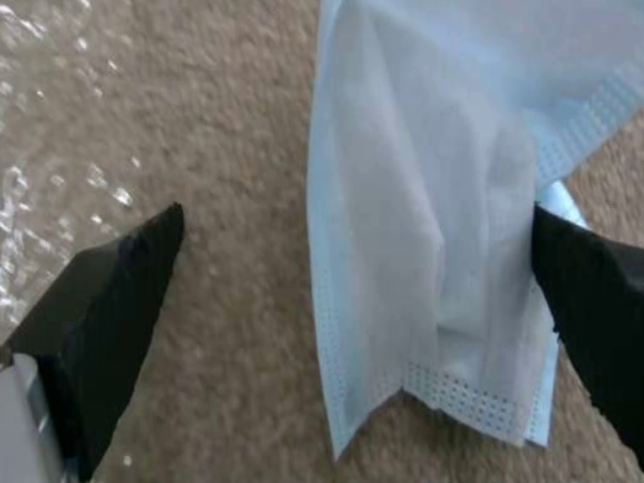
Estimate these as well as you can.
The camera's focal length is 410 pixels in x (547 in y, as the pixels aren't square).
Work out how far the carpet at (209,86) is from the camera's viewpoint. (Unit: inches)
Maybe 5 in.

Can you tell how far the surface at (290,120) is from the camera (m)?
It's about 0.13 m away.

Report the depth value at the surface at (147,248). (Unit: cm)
The camera is 10 cm from the surface at (147,248).

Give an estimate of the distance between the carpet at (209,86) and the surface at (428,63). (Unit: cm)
Best guess: 7 cm.

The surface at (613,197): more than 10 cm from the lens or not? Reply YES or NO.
YES

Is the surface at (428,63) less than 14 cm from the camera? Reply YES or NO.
YES

